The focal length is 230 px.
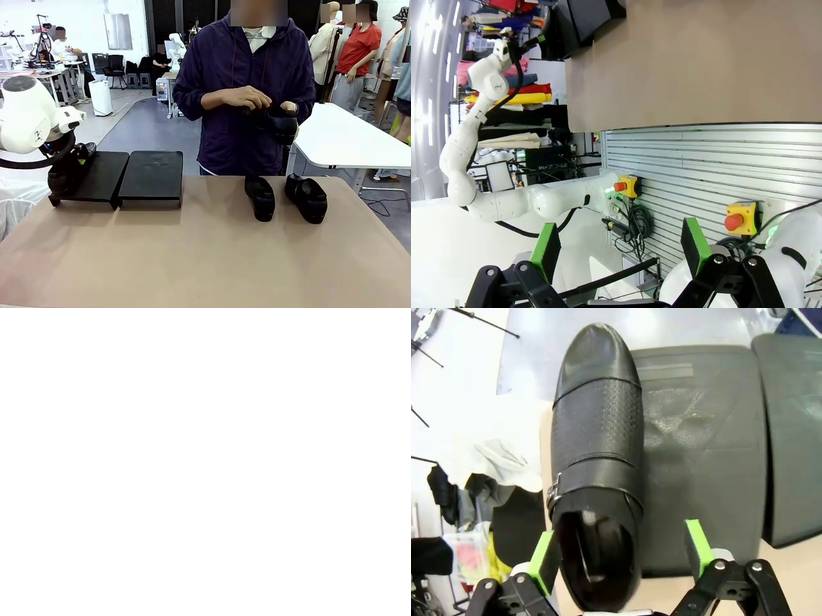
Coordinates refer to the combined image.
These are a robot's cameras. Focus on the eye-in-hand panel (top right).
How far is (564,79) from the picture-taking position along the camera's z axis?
340.2 centimetres

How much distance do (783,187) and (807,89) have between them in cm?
26.5

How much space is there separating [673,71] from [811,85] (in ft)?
1.11

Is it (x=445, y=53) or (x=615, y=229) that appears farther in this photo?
(x=445, y=53)

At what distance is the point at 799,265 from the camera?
25.5 centimetres

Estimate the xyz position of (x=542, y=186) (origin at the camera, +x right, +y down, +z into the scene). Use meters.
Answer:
(-0.290, 0.111, 0.883)

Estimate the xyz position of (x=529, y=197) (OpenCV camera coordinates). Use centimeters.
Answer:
(-32.8, 15.0, 84.3)

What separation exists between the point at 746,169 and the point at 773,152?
3.67 inches

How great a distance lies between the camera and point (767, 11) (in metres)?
0.31

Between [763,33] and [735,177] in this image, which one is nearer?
[763,33]

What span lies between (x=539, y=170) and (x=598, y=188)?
95.54 inches

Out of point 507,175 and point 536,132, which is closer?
point 507,175

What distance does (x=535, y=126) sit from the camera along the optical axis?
2041mm

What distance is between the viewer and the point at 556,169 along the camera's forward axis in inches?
131.28

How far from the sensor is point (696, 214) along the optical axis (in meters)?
0.71

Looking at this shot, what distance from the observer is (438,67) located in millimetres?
3696

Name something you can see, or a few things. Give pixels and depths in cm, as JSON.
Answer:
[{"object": "grey slatted panel", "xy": [701, 167], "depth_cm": 67.7}]

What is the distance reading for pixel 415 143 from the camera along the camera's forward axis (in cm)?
318.4
